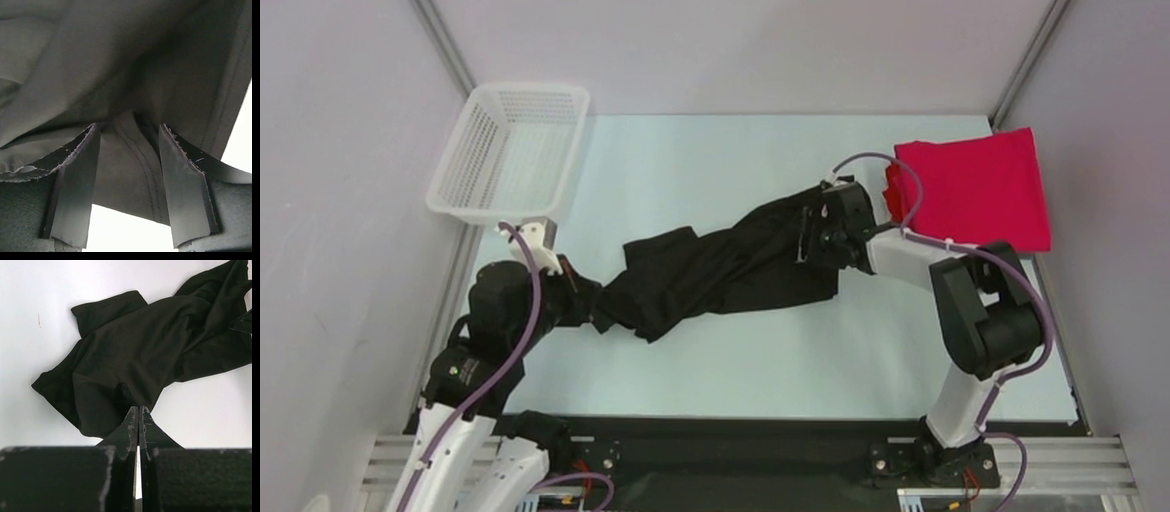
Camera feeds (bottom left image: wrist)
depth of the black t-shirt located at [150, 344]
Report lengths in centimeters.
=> 39.2cm
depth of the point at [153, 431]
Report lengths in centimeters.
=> 9.6cm
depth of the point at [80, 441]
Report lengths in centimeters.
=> 32.9cm
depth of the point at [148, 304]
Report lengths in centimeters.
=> 41.9cm
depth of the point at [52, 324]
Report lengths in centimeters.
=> 35.5cm
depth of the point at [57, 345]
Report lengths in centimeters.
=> 35.0cm
